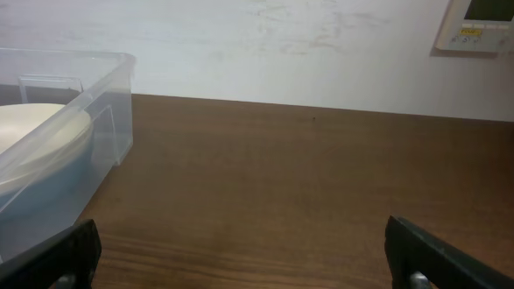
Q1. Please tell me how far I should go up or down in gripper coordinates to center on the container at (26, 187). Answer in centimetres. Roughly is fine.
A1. Shift 6 centimetres down.

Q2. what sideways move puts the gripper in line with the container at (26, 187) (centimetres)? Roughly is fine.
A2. Maybe 17 centimetres left.

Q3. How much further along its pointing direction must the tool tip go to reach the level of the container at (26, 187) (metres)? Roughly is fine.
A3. 0.11 metres.

